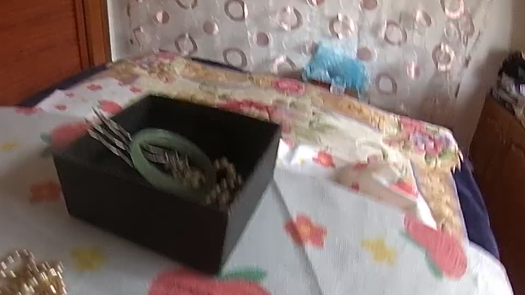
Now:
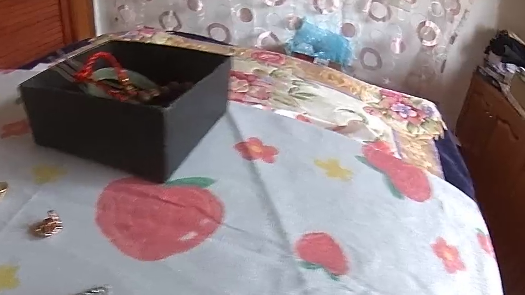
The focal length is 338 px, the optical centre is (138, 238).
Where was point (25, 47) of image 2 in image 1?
[43, 71]
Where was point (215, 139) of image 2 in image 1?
[264, 217]
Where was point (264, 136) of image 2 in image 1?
[311, 212]
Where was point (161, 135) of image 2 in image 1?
[221, 235]
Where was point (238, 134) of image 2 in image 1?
[286, 210]
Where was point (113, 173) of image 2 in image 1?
[159, 262]
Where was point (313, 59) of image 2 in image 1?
[330, 86]
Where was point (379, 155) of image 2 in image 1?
[419, 227]
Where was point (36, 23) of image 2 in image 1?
[53, 47]
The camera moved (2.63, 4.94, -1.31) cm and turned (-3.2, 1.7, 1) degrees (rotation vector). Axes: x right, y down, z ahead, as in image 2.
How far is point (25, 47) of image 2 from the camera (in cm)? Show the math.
Match in image 1: (43, 71)
Lens distortion: too large to triangulate
Depth by eye ≈ 105.6 cm
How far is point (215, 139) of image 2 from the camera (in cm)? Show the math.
Match in image 1: (264, 217)
Lens distortion: too large to triangulate
Depth by eye ≈ 26.0 cm
